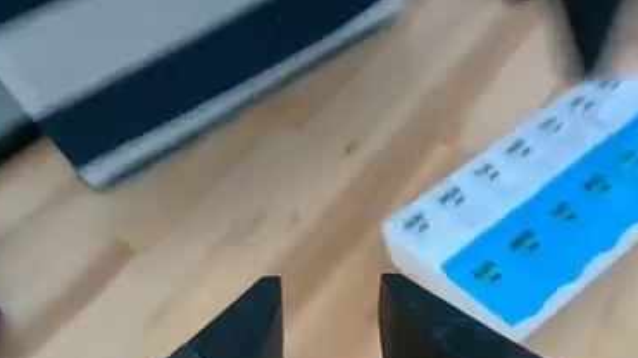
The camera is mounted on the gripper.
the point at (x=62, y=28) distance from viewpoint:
32.7 cm
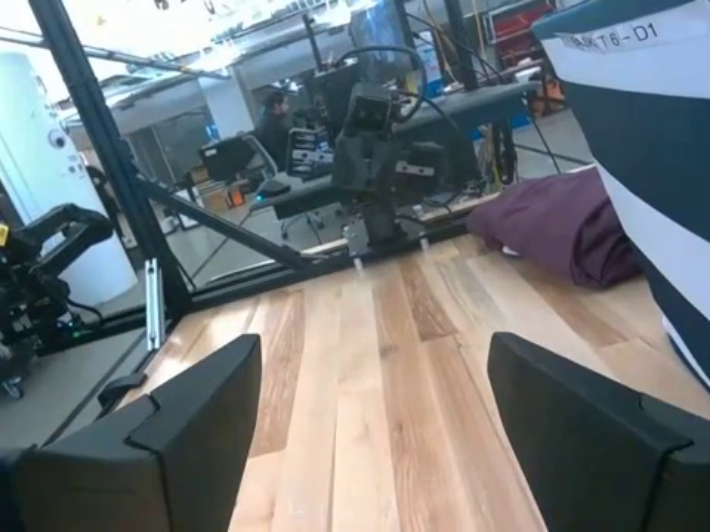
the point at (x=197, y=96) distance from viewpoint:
412.7 cm
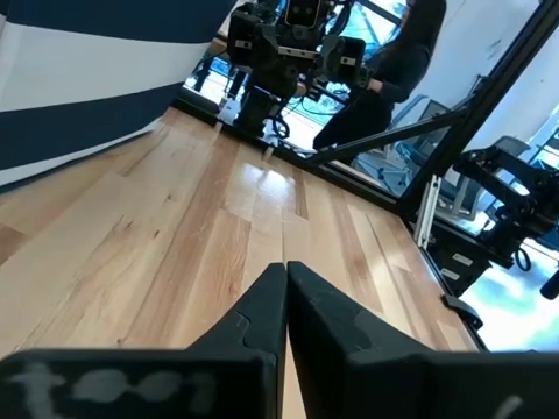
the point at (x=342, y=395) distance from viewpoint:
6.2 cm
